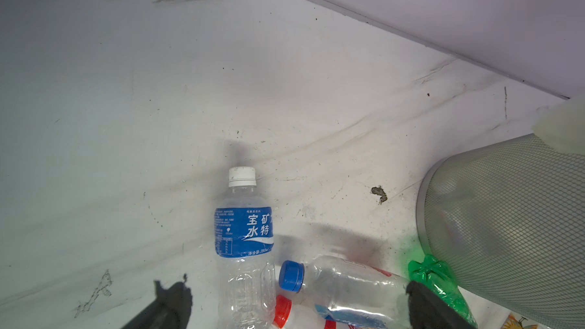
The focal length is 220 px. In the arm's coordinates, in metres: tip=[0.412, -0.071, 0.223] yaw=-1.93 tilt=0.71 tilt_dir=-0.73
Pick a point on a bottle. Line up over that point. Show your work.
Bottle: at (244, 235)
Where the gripper would land: (261, 248)
Error right in the image: about -0.019 m
Error up in the image: about 0.013 m
Image right, in the arm's axes = (cos(yaw), sin(yaw)) = (cos(-1.93), sin(-1.93)) = (-0.352, -0.936)
Image up, in the arm's axes = (-sin(yaw), cos(yaw)) = (0.936, -0.352)
Move = error right * image right + error up * image up = -0.019 * (-0.352, -0.936) + 0.013 * (0.936, -0.352) = (0.019, 0.013) m
New position = tip + move = (0.412, -0.071) + (0.019, 0.013) = (0.431, -0.058) m
Length of the move = sqrt(0.019^2 + 0.013^2) = 0.023 m
Already lined up (within 0.02 m)? 0.023 >= 0.02, so no
